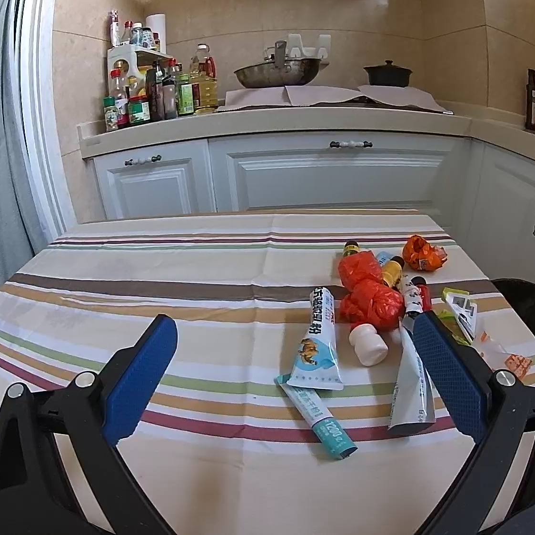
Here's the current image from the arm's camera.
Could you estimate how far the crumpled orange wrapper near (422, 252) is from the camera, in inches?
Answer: 13.4
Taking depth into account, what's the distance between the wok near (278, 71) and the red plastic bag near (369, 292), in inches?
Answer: 32.8
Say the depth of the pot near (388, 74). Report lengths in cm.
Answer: 91.6
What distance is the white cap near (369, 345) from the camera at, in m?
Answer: 0.225
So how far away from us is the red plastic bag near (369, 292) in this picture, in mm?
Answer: 261
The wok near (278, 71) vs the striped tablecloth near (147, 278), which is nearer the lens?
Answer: striped tablecloth
